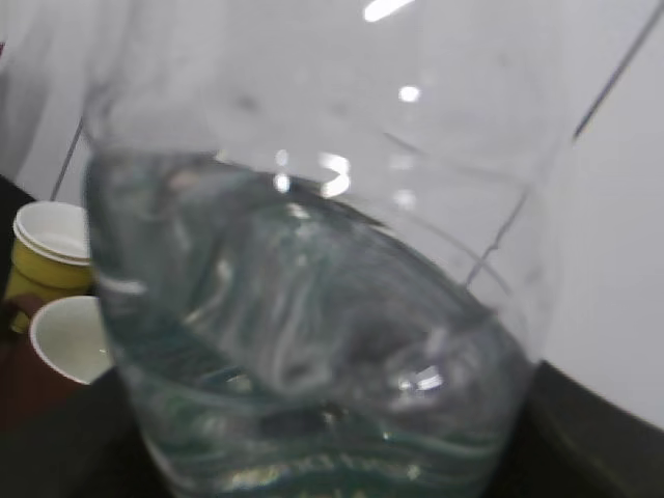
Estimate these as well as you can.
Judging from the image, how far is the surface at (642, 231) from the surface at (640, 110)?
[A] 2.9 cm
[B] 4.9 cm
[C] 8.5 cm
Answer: [C]
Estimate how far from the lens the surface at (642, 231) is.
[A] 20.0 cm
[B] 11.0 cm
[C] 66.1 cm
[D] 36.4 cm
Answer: [D]
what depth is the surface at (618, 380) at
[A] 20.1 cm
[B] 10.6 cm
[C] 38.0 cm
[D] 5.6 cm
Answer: [C]
